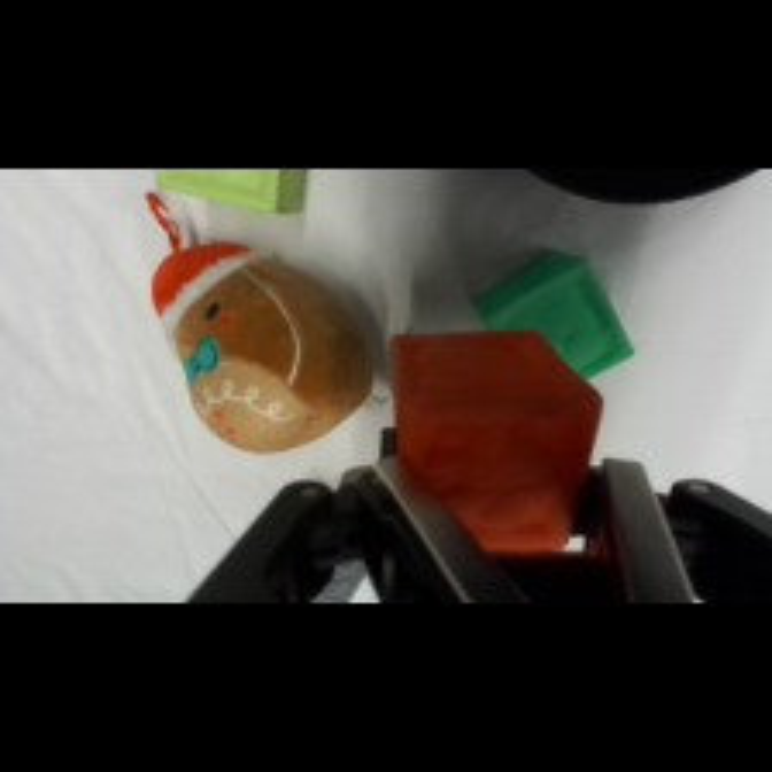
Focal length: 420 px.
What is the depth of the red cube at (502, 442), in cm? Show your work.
Physical span ≈ 5.2 cm
Edges: (400, 446), (593, 440)
Span in the image = √((593 − 400)² + (446 − 440)²) = 193 px
Depth = focal length × physical span / span in the image = 420 × 5.2 / 193 = 11.3 cm
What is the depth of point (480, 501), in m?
0.121
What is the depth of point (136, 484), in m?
0.311
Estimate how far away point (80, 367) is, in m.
0.280
